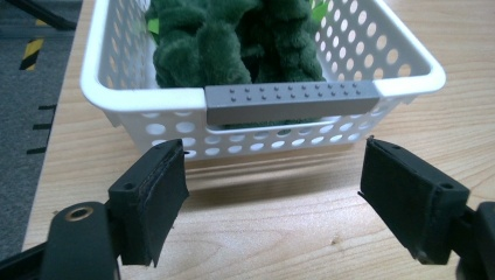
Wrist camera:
the grey studded handle strip at pixel x=288, y=100 camera depth = 10.7 cm
the grey studded handle strip at pixel x=288, y=100 aperture needed = 1.7 cm
